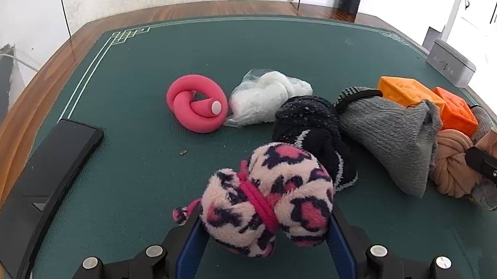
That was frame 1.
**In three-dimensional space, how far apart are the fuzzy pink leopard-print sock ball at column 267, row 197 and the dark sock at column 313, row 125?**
About 3.2 inches.

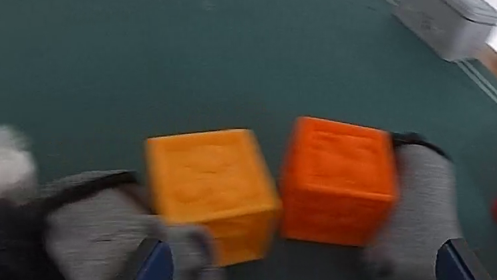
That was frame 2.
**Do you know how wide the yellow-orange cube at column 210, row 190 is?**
About 2.4 inches.

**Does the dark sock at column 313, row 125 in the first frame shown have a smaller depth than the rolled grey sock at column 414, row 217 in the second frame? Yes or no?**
Yes.

